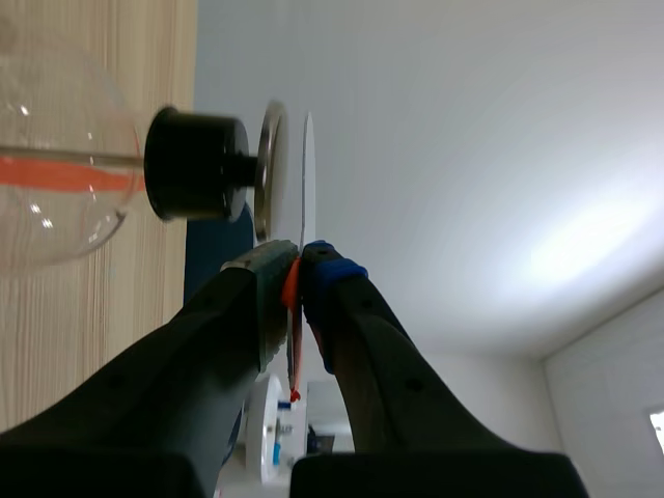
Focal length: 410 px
### So how far away from us is the spot at pixel x=108, y=354 in this picture? Tell me briefly.
13.3 inches.

### Camera distance of the spot at pixel x=609, y=481? Tell me briefly.
The depth is 81.6 inches.

### How far does the spot at pixel x=301, y=87 sit from the spot at pixel x=357, y=36? Tell me briefly.
Roughly 7.8 inches in a straight line.

### Looking at this photo, would you say the spot at pixel x=267, y=468 is nearer to the camera than the spot at pixel x=111, y=313? Return a boolean.
False

### What is the distance between the camera and the spot at pixel x=443, y=304? Tell me briefly.
It's about 82.7 inches away.

